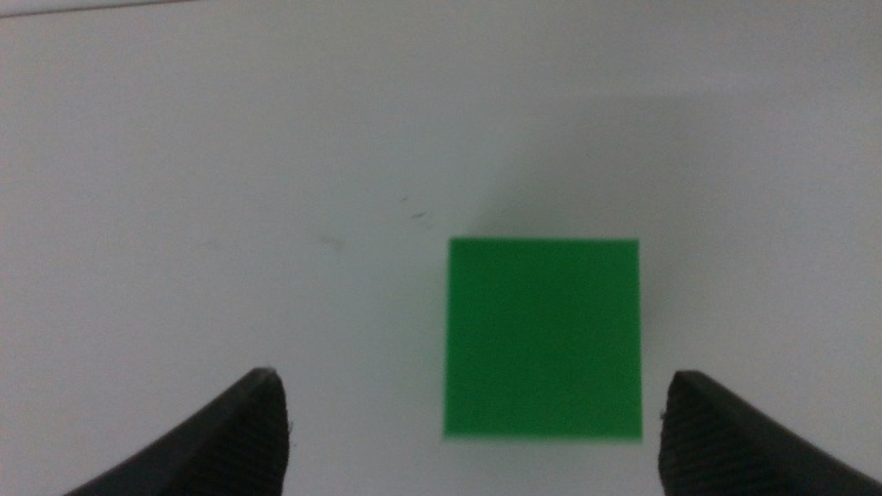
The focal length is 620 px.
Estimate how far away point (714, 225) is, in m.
0.215
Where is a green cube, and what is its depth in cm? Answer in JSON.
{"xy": [543, 294], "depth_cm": 16.1}
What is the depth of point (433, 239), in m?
0.214
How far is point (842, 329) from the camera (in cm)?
21.0
